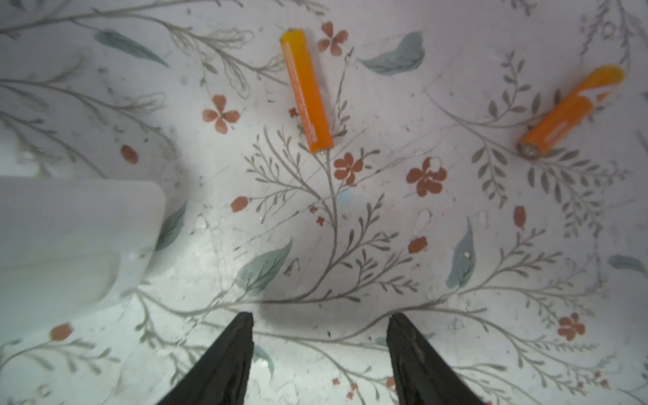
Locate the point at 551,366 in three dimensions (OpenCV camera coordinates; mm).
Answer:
(117, 81, 116)

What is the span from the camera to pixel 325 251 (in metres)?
0.104

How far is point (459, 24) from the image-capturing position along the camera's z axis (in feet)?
0.311

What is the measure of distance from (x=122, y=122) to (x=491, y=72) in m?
0.158

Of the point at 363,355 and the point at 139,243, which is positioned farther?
the point at 363,355

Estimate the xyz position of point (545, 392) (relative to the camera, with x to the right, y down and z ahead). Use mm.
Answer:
(116, 95, 117)

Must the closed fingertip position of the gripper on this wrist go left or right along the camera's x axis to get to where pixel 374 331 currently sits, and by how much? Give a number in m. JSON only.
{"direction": "right", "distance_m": 0.027}

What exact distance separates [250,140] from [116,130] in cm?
5.6

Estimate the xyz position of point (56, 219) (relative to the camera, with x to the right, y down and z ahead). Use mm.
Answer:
(-72, 6, 62)

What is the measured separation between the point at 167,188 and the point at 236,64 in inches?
2.26

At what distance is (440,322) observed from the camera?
4.35 inches

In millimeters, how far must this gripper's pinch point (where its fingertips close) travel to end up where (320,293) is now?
14

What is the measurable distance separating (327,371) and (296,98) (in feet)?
0.391

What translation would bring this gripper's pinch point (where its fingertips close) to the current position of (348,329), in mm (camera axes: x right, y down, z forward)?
(14, 10, 15)

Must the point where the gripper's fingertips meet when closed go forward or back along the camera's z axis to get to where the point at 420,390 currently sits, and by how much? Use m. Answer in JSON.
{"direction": "back", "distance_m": 0.027}

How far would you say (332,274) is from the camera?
0.346ft

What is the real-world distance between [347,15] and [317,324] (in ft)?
0.420

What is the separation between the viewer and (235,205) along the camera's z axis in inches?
3.94

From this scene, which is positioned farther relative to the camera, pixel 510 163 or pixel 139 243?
pixel 510 163

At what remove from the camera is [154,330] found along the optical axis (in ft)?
0.347

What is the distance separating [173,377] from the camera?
0.109 meters

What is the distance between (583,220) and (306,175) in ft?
0.432

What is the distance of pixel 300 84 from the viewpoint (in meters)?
0.087

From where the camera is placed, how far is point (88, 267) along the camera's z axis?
0.229 ft
